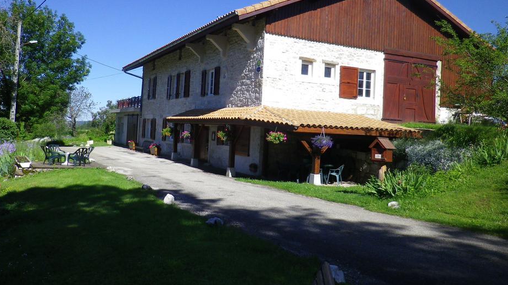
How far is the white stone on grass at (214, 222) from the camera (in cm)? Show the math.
Opposite edges: (205, 222), (223, 222)
Actual size ≈ 28.1 cm
Size in the image = 223 - 205 = 18 px
Focal length ≈ 430 px
Distance = focal length * actual size / size in the image = 430 * 28.1 / 18 = 671.3 cm
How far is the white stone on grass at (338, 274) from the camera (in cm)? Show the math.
Opposite edges: (334, 264), (341, 283)
Actual size ≈ 19.9 cm
Size in the image = sqrt((341 - 334)^2 + (283 - 264)^2) = 20 px
Distance = focal length * actual size / size in the image = 430 * 19.9 / 20 = 427.9 cm
